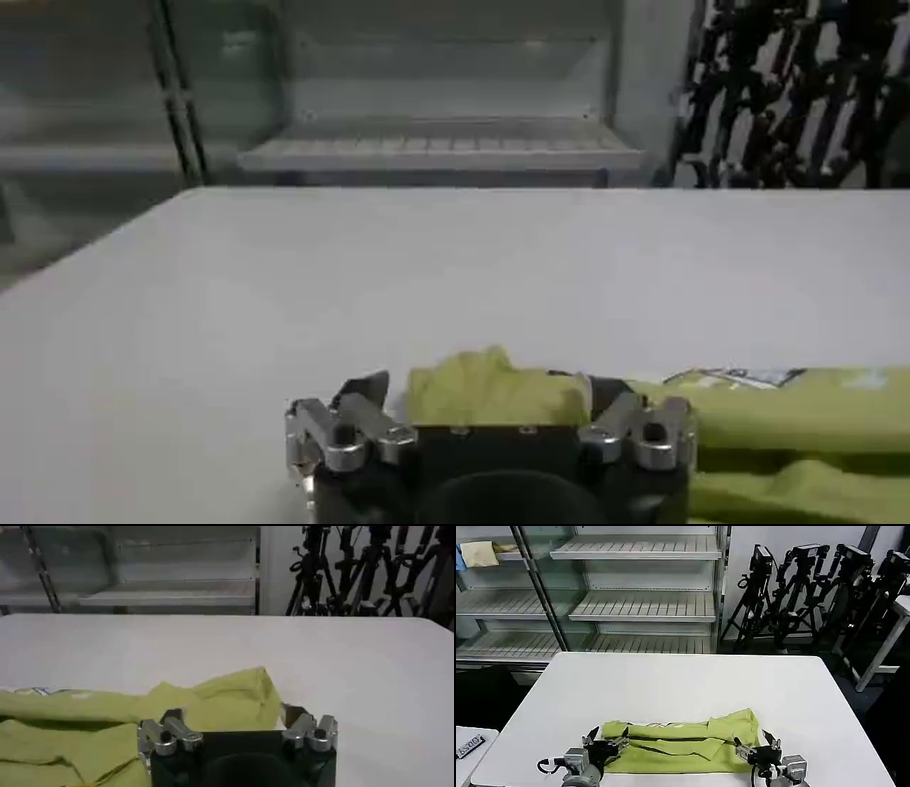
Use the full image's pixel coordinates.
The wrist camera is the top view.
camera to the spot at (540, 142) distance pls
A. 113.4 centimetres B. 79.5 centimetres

A.

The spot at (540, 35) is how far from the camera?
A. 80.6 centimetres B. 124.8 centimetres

B.

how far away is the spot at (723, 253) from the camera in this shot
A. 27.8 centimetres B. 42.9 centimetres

B.

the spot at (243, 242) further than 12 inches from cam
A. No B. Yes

B.

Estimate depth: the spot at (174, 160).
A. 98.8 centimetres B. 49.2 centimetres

A.

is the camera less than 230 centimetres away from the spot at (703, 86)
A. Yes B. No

A.

